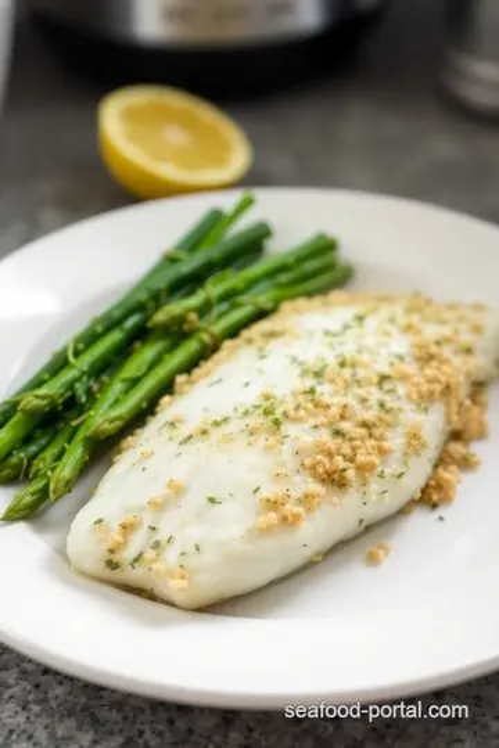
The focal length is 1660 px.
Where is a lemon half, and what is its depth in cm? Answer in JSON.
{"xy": [169, 141], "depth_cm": 71.4}
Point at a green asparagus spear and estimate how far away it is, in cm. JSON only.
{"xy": [200, 345], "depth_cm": 59.7}
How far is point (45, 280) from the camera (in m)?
0.614
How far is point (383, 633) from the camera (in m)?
0.491
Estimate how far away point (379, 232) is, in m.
0.650
